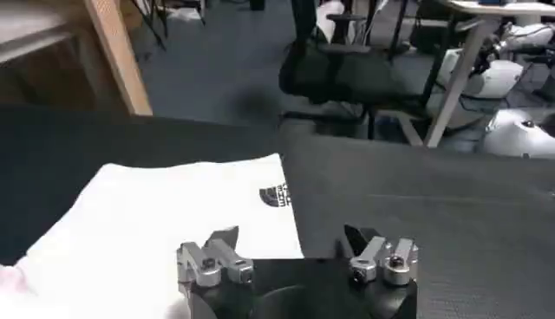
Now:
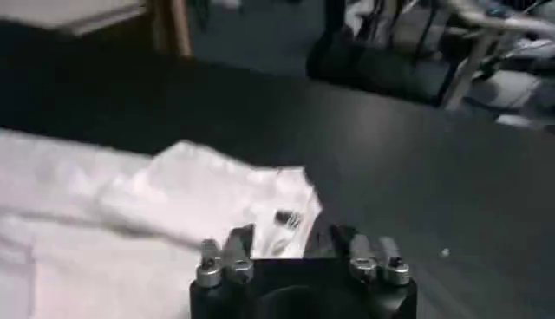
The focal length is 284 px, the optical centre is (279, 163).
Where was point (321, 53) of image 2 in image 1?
[295, 63]
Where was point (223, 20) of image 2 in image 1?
[185, 35]
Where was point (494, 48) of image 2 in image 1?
[488, 38]
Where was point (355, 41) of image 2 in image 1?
[334, 46]
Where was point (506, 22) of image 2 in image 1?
[506, 7]
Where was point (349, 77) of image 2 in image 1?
[332, 88]
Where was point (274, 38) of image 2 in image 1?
[242, 49]
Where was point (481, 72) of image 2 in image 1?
[476, 66]
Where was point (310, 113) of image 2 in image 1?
[305, 208]
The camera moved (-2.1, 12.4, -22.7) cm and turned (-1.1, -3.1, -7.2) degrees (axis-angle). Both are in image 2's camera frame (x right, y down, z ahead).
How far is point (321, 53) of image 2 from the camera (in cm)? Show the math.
In image 1: (295, 63)
Lens distortion: small
With the camera's turn undone = (295, 63) rotated by (1.1, 3.1, 7.2) degrees = (324, 60)
Disparity in y = 60 − 53 = 7 px, too small to triangulate
Depth by eye ≈ 154.4 cm
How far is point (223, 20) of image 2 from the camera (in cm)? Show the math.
In image 1: (185, 35)
Lens distortion: small
With the camera's turn undone = (185, 35) rotated by (1.1, 3.1, 7.2) degrees = (218, 21)
Disparity in x = 218 − 223 = -5 px, too small to triangulate
Depth by eye ≈ 377.9 cm
